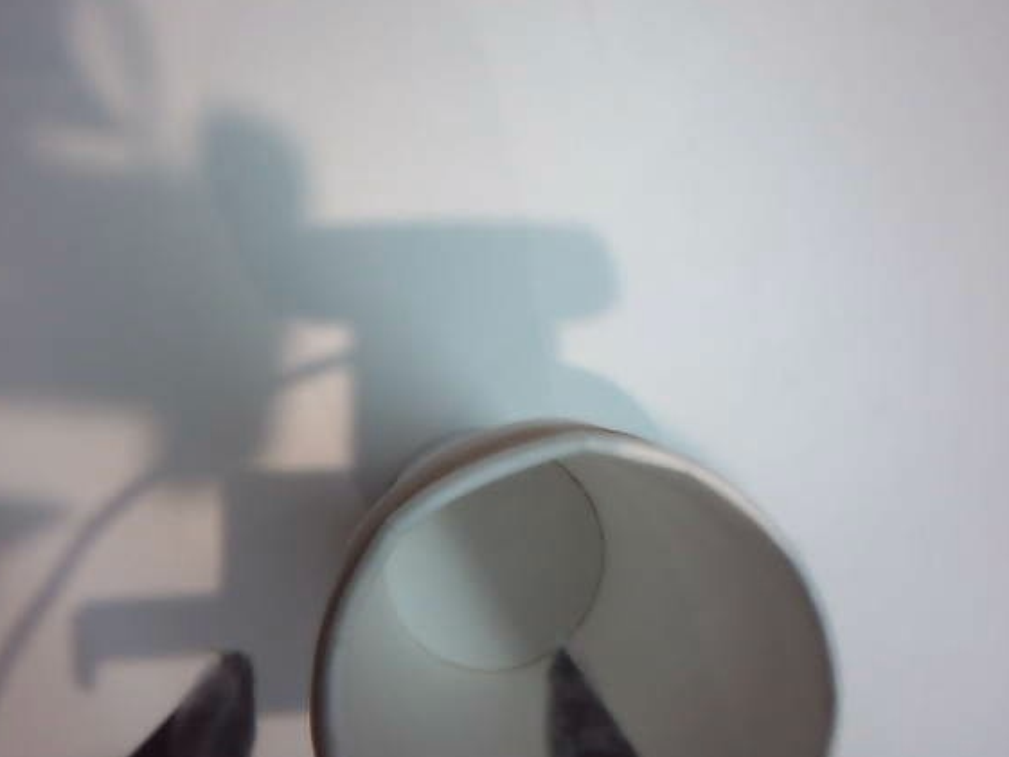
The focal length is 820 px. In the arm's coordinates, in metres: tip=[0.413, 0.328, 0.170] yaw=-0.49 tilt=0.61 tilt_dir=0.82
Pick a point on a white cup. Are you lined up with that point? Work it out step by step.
White cup: pixel (531, 540)
Going straight down, the gripper lands at: (370, 489)
Offset right in the image ≈ 0.041 m
Offset up in the image ≈ -0.011 m
Image right, in the arm's axes = (cos(yaw), sin(yaw)) = (cos(-0.49), sin(-0.49)) = (0.882, -0.471)
Image up, in the arm's axes = (-sin(yaw), cos(yaw)) = (0.471, 0.882)
Move = offset right * image right + offset up * image up = 0.041 * (0.882, -0.471) + (-0.011) * (0.471, 0.882) = (0.031, -0.029) m
Goal = tip + move = (0.413, 0.328) + (0.031, -0.029) = (0.444, 0.299) m
Distance to move = sqrt(0.031^2 + (-0.029)^2) = 0.042 m
Lined up (within 0.02 m)? 0.042 >= 0.02, so no
